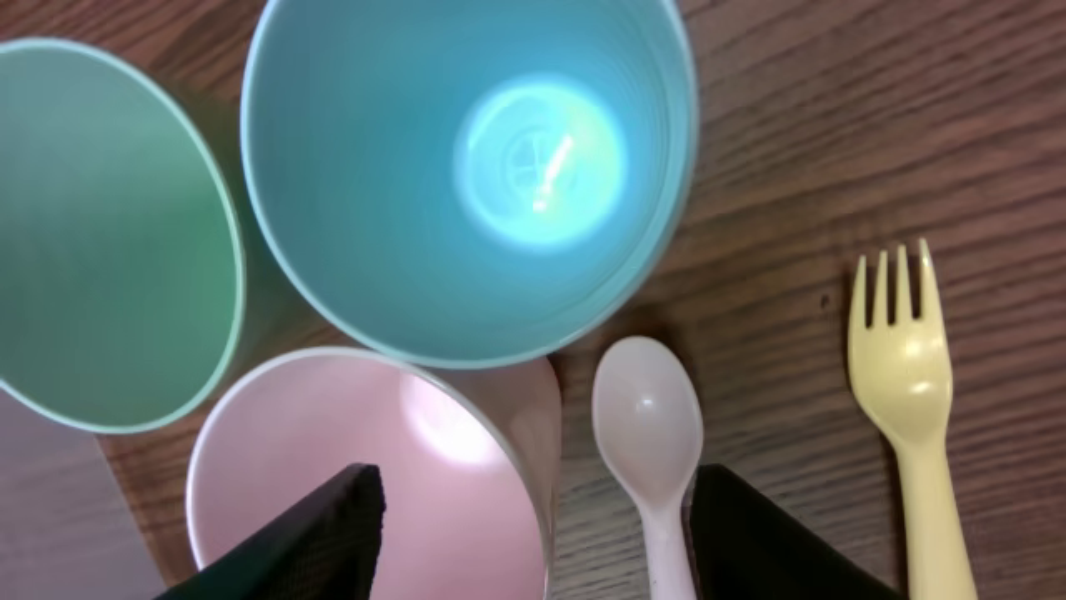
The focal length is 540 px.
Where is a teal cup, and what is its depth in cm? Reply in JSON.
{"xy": [468, 127], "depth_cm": 16.6}
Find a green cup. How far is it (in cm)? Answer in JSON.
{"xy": [150, 300], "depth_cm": 14.3}
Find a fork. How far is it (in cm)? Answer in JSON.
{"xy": [896, 352], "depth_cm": 15.0}
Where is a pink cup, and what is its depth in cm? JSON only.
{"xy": [457, 430], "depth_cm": 18.6}
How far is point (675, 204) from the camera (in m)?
0.083
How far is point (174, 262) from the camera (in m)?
0.154
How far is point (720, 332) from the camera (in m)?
0.164
